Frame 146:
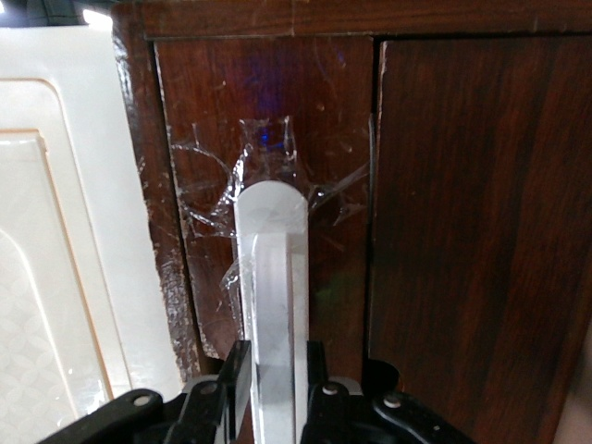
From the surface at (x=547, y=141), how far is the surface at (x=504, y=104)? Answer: 2.5 centimeters
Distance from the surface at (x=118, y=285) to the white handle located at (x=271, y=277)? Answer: 8.2 centimeters
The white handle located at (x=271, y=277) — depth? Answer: 13.7 centimeters
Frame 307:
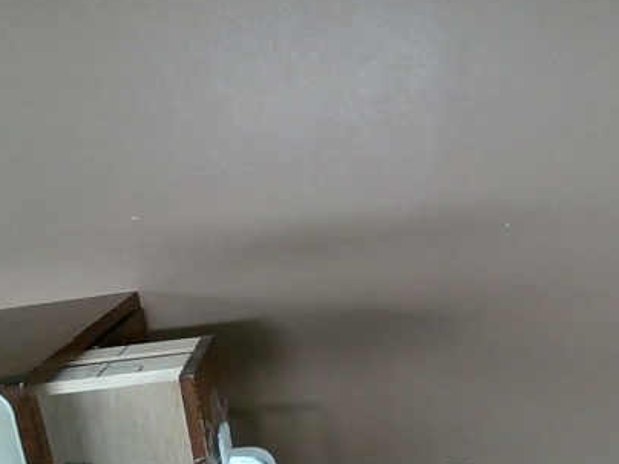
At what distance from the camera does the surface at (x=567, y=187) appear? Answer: 51.0 centimeters
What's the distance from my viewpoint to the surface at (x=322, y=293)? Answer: 53.8 centimeters
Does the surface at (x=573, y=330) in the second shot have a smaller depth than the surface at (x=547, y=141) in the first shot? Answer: no
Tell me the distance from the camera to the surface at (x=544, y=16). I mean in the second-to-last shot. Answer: 12.7 centimeters
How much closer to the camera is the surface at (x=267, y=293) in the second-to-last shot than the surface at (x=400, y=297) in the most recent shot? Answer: 39.6 centimeters
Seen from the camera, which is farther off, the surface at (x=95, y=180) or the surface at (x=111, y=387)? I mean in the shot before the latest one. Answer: the surface at (x=111, y=387)
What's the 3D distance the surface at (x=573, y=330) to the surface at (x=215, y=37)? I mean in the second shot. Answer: 40.5 centimeters
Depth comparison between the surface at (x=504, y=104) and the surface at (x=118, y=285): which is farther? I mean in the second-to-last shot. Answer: the surface at (x=118, y=285)
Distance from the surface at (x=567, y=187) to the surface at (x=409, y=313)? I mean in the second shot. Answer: 17.4 centimeters
